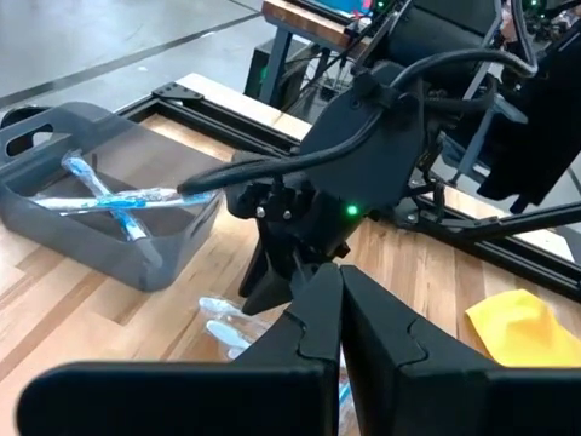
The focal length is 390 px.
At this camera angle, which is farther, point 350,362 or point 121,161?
point 121,161

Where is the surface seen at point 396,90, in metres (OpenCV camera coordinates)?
(0.055, -0.066, 0.200)

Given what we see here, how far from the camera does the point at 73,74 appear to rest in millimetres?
2352

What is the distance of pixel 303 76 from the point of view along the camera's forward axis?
7.604ft

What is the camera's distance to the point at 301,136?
68.6 centimetres

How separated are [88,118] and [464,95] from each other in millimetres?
385

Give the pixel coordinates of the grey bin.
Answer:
[46, 164]

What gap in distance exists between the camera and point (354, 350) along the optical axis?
0.278ft

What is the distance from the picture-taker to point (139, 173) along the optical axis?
0.476 meters

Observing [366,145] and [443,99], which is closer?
[366,145]

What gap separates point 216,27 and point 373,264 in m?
3.903

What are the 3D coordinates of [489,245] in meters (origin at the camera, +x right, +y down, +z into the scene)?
(0.297, 0.041, 0.572)

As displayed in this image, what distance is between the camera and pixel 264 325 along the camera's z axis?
1.218ft

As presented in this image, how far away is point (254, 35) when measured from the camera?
156.52 inches

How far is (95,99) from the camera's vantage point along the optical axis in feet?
7.230

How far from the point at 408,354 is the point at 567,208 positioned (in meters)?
0.559

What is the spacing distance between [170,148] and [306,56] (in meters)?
1.912

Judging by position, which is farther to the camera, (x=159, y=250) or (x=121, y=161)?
(x=121, y=161)
